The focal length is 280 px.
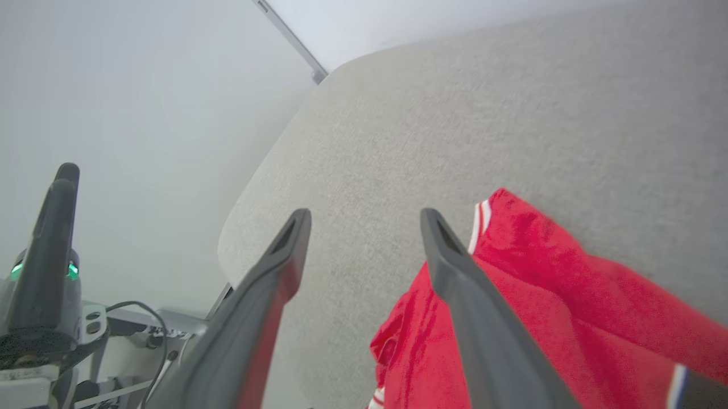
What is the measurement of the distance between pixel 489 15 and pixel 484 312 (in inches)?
25.83

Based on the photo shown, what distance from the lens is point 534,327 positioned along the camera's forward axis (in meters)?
0.143

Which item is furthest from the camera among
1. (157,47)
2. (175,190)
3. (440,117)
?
(175,190)

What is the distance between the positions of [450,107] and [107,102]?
0.861 meters

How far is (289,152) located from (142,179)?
22.20 inches

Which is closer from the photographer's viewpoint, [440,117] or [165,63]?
[440,117]

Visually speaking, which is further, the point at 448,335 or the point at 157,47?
the point at 157,47

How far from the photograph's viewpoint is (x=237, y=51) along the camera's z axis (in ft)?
2.828

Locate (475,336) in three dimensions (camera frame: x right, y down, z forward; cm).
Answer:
(2.6, 3.1, 6.4)

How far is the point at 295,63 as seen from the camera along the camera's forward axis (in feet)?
3.265

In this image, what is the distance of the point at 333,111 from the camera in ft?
1.643

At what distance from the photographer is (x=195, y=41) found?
781mm

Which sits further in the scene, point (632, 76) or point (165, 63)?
point (165, 63)

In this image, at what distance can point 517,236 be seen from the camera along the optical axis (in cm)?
18.3

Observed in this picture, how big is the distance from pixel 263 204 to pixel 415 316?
1.234ft

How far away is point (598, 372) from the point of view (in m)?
0.129

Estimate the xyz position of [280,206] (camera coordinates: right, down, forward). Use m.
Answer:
(-0.131, 0.007, 0.446)

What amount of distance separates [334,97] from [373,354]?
18.08 inches

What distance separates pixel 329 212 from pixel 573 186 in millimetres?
251

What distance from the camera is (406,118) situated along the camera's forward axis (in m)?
0.355

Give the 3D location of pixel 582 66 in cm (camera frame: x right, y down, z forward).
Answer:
(20.4, -12.6, 24.9)

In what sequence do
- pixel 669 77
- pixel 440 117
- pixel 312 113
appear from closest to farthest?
pixel 669 77, pixel 440 117, pixel 312 113

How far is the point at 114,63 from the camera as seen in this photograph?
68.0 centimetres
